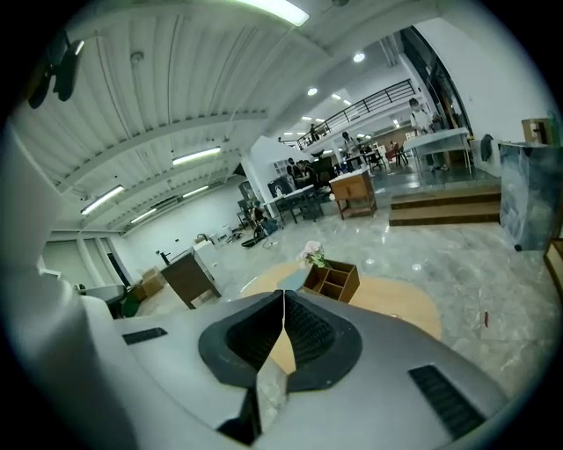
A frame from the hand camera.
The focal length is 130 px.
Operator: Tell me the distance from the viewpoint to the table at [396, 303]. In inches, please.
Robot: Close to 13.6 inches.
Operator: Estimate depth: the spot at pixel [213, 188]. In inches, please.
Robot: The camera is 200.0 inches from the spot at pixel [213, 188].
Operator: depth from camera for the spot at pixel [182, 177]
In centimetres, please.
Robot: Approximately 370.4 centimetres.
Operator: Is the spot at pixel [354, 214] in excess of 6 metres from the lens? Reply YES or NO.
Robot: NO
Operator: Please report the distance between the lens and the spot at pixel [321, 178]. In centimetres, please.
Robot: Estimated at 311.4 centimetres.
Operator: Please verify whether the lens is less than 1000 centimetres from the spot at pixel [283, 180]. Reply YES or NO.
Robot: YES
